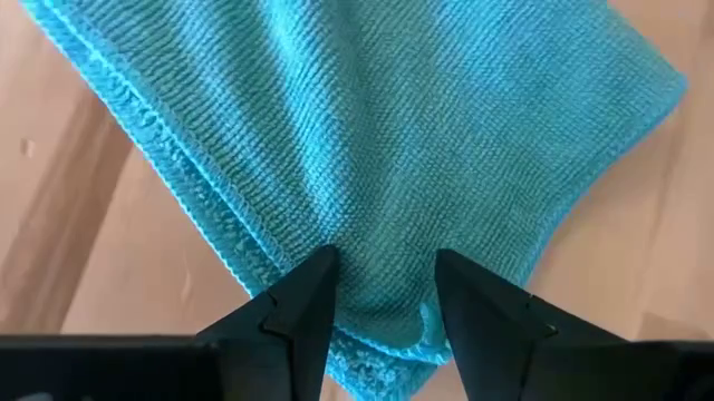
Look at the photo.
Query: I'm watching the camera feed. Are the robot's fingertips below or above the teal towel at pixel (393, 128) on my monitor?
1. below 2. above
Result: 1.
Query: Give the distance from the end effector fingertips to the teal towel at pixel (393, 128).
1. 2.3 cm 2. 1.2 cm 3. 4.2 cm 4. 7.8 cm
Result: 3.
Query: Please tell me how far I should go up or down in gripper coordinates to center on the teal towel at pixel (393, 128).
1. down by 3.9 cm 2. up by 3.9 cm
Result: 2.
